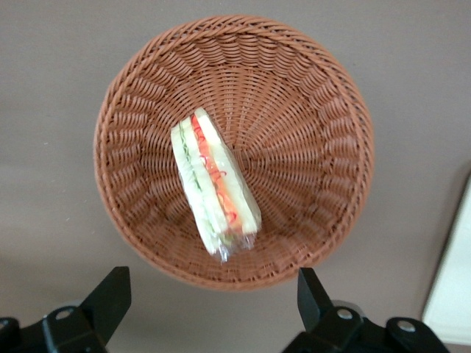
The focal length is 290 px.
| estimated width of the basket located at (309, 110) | 11 inches. |
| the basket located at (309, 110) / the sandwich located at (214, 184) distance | 6 inches. |
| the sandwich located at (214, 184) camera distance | 10 inches. |
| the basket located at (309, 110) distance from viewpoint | 13 inches. |
